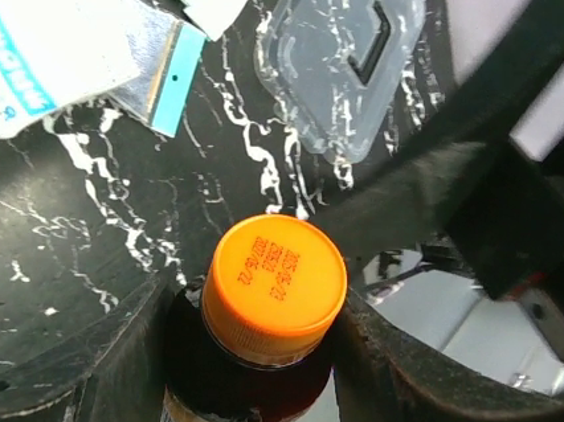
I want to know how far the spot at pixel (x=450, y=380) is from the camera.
~7.8 cm.
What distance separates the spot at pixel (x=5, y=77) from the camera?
~25.1 cm.
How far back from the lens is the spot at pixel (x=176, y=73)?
~36.6 cm.
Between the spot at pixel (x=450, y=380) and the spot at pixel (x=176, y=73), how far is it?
~32.8 cm.
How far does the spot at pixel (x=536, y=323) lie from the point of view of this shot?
~19.2 cm.
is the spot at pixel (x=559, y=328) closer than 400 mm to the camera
Yes.
